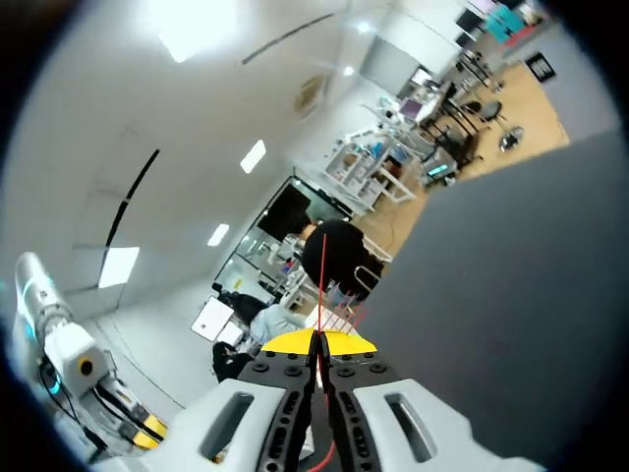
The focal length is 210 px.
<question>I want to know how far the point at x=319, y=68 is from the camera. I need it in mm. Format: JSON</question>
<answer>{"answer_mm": 2829}</answer>
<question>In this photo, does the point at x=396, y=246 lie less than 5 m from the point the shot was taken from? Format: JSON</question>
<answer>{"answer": true}</answer>
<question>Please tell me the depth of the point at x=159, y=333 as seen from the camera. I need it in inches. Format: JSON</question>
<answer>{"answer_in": 89.8}</answer>
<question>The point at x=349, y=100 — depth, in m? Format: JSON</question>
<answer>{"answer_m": 4.550}</answer>
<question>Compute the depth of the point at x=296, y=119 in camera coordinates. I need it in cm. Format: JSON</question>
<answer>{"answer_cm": 387.7}</answer>
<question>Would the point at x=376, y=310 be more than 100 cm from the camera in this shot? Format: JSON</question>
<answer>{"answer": false}</answer>
